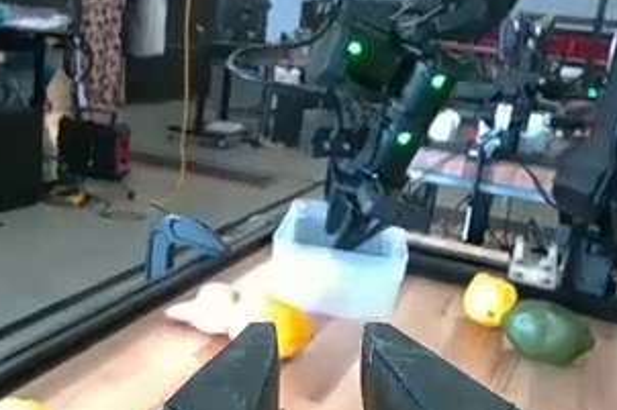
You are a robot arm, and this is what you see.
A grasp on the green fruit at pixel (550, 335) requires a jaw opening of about 0.050m.
